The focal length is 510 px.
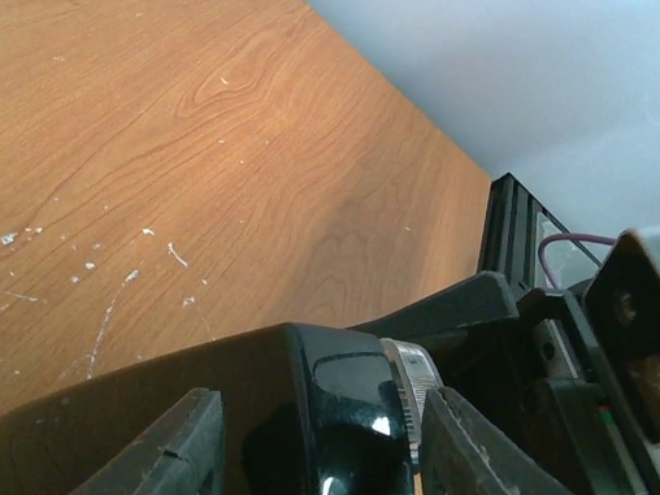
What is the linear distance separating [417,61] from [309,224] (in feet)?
1.167

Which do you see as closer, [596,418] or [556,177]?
[596,418]

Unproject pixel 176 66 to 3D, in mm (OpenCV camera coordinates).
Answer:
(-129, -151, 417)

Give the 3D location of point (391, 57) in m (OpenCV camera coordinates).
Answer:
(0.082, -0.252, 0.670)

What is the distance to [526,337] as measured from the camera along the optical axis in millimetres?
175

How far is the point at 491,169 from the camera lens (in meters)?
0.726

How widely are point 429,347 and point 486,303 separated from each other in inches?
0.92

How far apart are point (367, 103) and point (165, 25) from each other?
9.53 inches

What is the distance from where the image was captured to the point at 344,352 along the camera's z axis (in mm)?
103

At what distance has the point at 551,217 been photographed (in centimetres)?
73.6

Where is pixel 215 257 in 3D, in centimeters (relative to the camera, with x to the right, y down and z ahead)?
(-7.8, 0.7, 34.4)

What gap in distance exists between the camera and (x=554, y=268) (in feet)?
2.159

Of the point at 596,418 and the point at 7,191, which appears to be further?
the point at 7,191

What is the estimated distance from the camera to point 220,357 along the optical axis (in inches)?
4.28

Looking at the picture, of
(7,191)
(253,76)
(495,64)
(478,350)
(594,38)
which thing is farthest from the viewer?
(495,64)

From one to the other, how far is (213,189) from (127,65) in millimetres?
120

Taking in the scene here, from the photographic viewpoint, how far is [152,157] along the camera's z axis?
355 mm

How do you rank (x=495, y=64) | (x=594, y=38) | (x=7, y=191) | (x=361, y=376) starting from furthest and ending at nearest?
(x=495, y=64)
(x=594, y=38)
(x=7, y=191)
(x=361, y=376)

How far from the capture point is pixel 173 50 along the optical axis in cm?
42.5

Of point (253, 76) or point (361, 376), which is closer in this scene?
point (361, 376)

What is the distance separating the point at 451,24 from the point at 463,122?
0.131 m

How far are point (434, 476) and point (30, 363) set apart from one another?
0.227 m

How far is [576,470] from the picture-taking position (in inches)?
5.41
